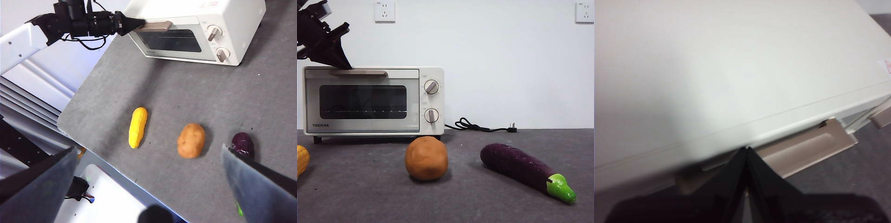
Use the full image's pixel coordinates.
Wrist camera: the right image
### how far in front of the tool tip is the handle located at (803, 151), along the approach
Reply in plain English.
Measured along the approach axis, the fingertips are short of the handle located at (803, 151) by 3.0 centimeters.

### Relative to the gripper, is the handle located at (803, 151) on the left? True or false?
False.

